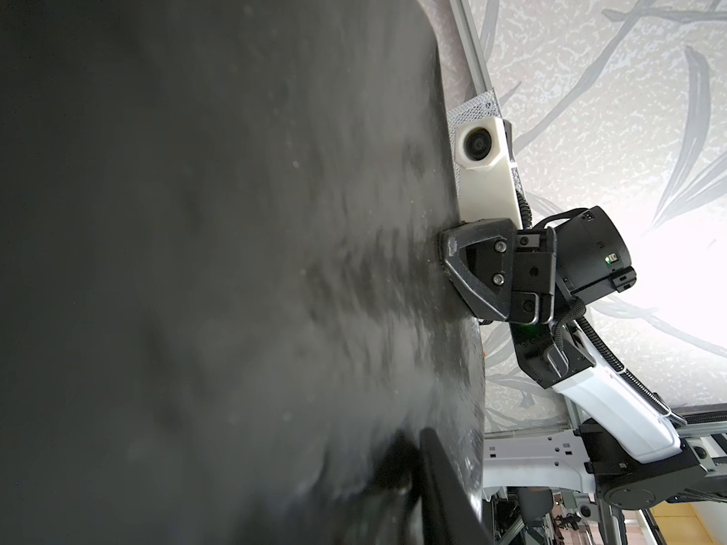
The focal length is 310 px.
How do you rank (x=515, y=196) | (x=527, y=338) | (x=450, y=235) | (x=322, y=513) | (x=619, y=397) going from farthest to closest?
(x=619, y=397) > (x=527, y=338) > (x=515, y=196) > (x=450, y=235) > (x=322, y=513)

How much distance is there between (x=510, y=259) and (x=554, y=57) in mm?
556

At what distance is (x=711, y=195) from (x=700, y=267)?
0.133 metres

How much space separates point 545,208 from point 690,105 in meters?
0.271

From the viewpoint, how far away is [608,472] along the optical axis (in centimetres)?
37.6

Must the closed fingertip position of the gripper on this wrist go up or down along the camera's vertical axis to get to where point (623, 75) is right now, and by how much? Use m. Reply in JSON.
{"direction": "up", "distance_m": 0.381}

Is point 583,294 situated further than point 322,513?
Yes

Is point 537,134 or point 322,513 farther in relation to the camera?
point 537,134

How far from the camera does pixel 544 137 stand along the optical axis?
585 millimetres

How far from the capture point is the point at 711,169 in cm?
51.3

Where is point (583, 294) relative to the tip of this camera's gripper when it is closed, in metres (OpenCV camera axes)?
(0.193, -0.032, 0.170)

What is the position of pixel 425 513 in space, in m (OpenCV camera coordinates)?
(0.015, 0.054, 0.073)

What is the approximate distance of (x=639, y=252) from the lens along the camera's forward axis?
589 mm

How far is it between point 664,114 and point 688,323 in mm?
403

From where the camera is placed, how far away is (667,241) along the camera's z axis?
0.567 meters

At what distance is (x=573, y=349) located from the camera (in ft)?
0.948

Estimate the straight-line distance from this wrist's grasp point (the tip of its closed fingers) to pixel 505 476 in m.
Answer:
0.463

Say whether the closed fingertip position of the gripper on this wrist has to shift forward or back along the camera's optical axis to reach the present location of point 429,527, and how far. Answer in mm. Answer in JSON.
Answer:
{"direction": "back", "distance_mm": 24}

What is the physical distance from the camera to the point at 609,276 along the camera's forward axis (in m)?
0.247

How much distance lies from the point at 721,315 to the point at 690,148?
0.328 m

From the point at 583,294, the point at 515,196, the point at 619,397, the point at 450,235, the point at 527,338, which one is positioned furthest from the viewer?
the point at 619,397

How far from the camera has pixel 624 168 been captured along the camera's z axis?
21.87 inches

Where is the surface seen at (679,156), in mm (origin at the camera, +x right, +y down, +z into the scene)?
(584, -200, 522)

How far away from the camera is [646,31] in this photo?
48.8cm

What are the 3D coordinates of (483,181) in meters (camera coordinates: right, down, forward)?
(0.092, -0.065, 0.229)

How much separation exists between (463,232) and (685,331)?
0.774 m

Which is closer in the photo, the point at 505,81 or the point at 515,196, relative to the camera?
the point at 515,196
